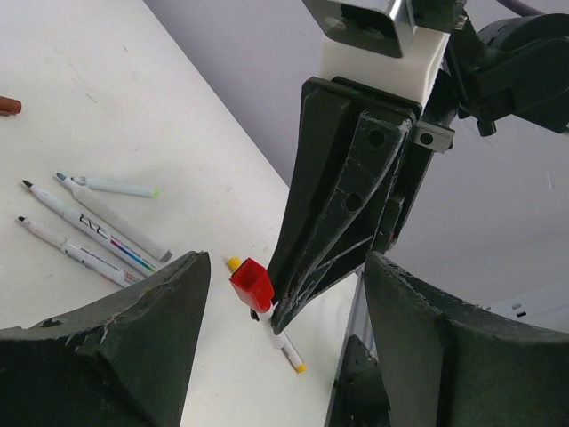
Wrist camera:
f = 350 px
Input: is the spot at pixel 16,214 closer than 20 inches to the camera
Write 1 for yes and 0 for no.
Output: 1
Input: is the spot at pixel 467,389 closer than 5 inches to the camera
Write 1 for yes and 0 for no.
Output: 1
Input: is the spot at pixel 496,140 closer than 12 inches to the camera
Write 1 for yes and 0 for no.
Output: 0
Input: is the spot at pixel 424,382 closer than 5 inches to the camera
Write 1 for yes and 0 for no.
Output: 1
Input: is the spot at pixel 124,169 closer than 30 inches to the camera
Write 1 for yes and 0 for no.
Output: 1
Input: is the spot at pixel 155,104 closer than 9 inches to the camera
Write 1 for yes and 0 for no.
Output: 0
